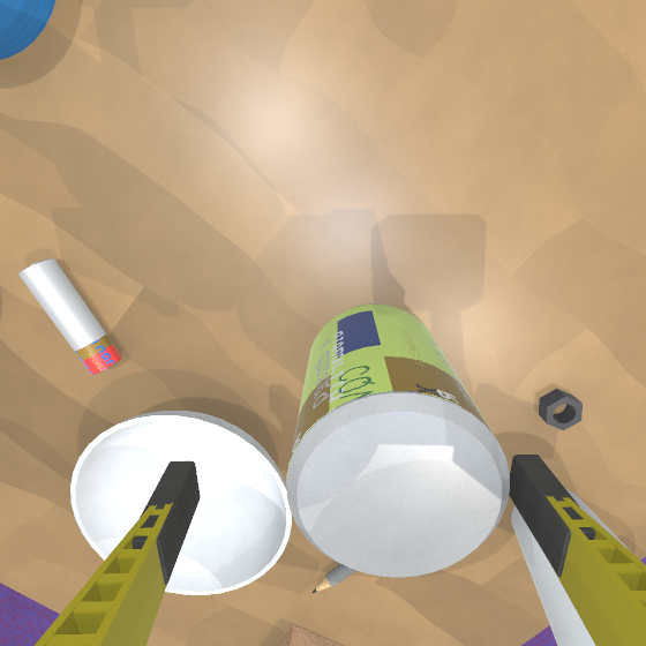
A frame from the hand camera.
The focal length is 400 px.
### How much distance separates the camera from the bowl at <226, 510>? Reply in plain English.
The distance between the lens and the bowl at <226, 510> is 27 cm.

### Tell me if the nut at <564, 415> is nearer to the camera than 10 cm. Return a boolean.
False

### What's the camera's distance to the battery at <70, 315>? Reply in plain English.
Looking through the camera, the battery at <70, 315> is about 22 cm away.

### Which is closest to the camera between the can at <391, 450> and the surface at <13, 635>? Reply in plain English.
In this photo, of the can at <391, 450> and the surface at <13, 635>, the one closer to the camera is the can at <391, 450>.

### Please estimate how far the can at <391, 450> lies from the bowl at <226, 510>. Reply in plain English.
The distance from the can at <391, 450> to the bowl at <226, 510> is 19 cm.

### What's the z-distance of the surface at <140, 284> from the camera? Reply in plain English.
The surface at <140, 284> is at a depth of 23 cm.

